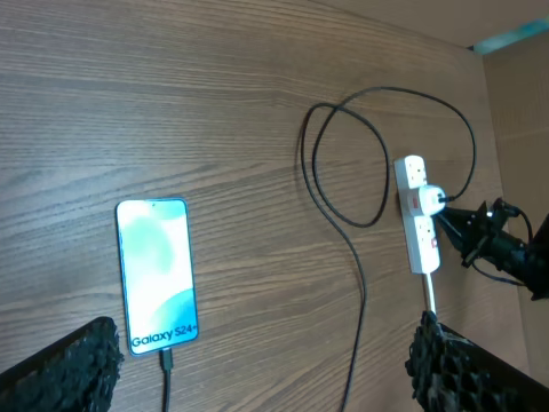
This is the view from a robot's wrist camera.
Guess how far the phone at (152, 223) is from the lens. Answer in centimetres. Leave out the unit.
40
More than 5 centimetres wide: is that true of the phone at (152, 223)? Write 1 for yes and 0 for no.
1
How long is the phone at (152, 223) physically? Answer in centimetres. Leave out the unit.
16
